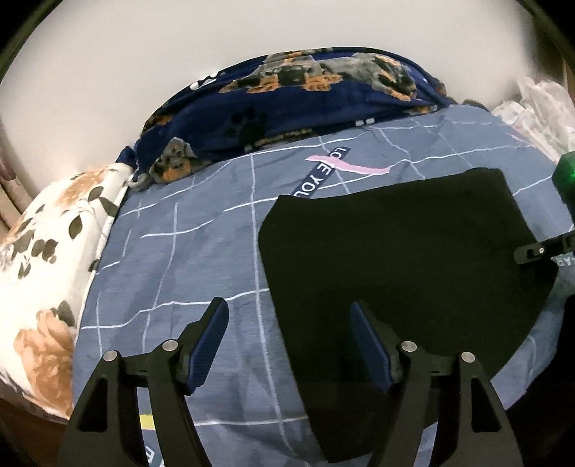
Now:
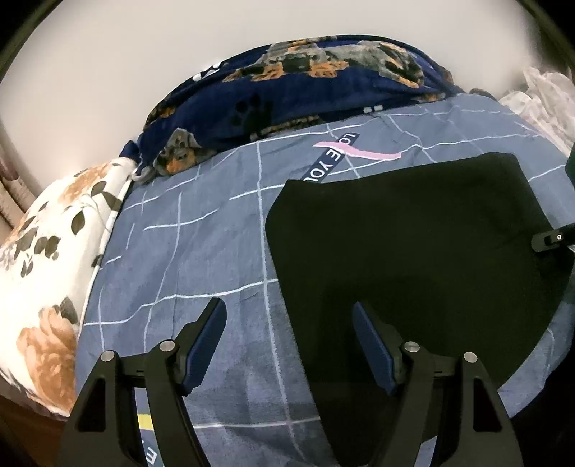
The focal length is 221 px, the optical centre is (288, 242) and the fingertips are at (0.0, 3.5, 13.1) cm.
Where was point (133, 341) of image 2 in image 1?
[132, 344]
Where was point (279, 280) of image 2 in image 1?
[270, 289]
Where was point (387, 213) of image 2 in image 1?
[373, 228]
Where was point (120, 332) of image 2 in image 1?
[118, 336]
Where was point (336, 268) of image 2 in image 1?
[323, 279]
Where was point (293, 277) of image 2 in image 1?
[283, 287]
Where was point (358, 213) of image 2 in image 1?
[345, 228]
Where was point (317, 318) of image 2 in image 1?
[305, 325]
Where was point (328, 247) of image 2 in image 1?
[316, 259]
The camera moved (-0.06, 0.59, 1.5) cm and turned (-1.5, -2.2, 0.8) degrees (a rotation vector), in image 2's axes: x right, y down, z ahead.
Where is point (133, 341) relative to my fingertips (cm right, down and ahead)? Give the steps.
Match in image 1: (132, 344)
Lens distortion: too large to triangulate
Depth by eye ≈ 17.8 cm
Right of the camera ≈ -16.6 cm
Down from the camera ≈ 10.6 cm
From the fingertips = (right, down, depth) - fingertips = (-16.6, 10.6, 17.8) - (0.0, 3.5, 13.1) = (-16.6, 7.1, 4.7) cm
If I closed now, would that point be between the fingertips? no
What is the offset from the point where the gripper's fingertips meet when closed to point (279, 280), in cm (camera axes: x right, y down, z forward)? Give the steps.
Match in image 1: (270, 289)
Lens distortion: small
Without the rotation = (270, 289) rotated by (1.5, 2.2, -0.8) degrees = (279, 283)
Shift in y = 283 - 280 = 3 px, too small to triangulate
Depth by eye ≈ 18.8 cm
Right of the camera = (x - centre x) × depth / focal length = (279 - 288) × 18.8 / 221 = -0.8 cm
Down from the camera = (y - centre y) × depth / focal length = (280 - 242) × 18.8 / 221 = 3.2 cm
From the fingertips = (right, down, depth) - fingertips = (-0.8, 3.2, 18.8) - (0.0, 3.5, 13.1) = (-0.8, -0.3, 5.7) cm
If I closed now, would that point be between the fingertips? no
